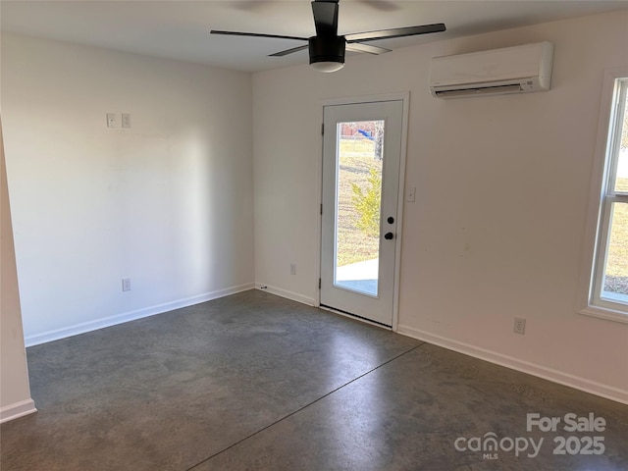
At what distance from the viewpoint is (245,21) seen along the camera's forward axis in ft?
9.30

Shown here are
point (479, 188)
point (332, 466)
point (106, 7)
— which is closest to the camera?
point (332, 466)

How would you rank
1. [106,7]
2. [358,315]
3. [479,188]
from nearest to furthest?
[106,7]
[479,188]
[358,315]

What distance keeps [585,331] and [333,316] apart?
83.5 inches

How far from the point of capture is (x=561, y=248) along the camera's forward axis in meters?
2.92

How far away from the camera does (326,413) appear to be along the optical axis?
2.65m

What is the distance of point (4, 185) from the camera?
2348 mm

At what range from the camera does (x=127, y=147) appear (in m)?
3.88

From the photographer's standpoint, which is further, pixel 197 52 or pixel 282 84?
pixel 282 84

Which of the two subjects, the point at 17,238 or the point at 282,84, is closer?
the point at 17,238

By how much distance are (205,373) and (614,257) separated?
113 inches

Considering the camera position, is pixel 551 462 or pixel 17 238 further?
pixel 17 238

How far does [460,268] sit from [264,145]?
8.20 feet

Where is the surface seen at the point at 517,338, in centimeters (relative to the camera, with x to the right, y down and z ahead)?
(149, 75, 320)

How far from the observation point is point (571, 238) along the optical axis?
288 centimetres

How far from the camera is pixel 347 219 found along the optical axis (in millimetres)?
4152

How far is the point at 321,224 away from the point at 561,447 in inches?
106

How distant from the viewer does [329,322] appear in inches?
162

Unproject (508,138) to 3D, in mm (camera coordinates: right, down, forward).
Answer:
(1370, -680, 3062)

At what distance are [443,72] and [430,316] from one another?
1931 millimetres

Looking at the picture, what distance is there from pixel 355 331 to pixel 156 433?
6.37 feet

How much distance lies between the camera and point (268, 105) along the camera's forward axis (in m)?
4.65

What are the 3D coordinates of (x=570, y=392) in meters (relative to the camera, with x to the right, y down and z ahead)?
(1.72, 1.05, 2.92)
